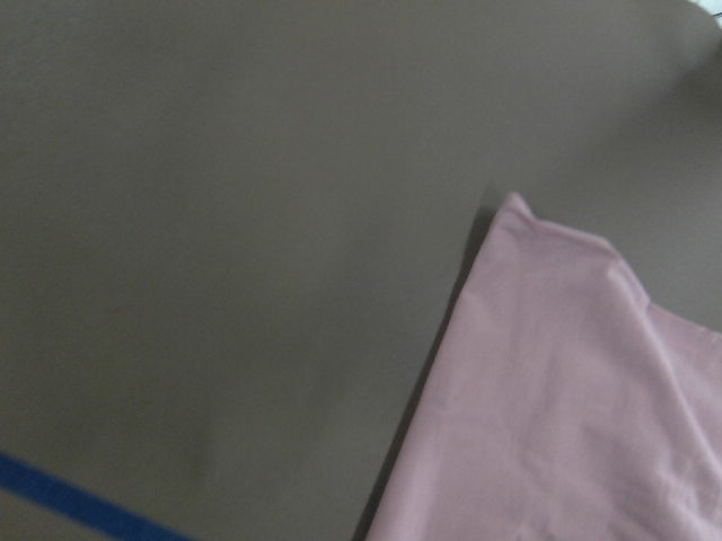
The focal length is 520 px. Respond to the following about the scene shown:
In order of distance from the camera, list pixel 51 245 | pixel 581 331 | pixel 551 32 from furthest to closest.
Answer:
pixel 551 32, pixel 581 331, pixel 51 245

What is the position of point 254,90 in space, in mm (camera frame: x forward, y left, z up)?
(242, 49, 85)

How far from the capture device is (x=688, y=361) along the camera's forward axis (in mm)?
257

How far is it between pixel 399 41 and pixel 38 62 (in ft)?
0.55

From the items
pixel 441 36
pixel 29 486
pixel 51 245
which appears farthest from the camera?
pixel 441 36

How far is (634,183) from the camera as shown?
0.29 m

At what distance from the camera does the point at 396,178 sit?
0.25 m

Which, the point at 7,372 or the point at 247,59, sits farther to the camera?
the point at 247,59

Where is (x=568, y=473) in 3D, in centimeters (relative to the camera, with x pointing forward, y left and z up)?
(21.9, -8.6, -8.4)

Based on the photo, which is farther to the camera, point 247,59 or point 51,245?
point 247,59

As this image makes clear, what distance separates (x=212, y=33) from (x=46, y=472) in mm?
197

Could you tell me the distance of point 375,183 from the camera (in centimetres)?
24.4

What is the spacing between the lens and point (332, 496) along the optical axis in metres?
0.19

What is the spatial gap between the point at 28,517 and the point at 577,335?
0.23 meters

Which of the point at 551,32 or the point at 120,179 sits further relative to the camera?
the point at 551,32

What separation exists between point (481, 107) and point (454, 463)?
17.8 cm

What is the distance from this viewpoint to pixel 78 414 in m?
0.18

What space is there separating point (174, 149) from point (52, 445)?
0.12m

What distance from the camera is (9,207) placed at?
197 mm

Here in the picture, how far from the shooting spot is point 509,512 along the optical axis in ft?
0.68

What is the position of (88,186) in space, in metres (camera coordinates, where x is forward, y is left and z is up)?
(0.208, 0.108, 0.035)

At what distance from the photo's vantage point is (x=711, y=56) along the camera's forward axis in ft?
1.12
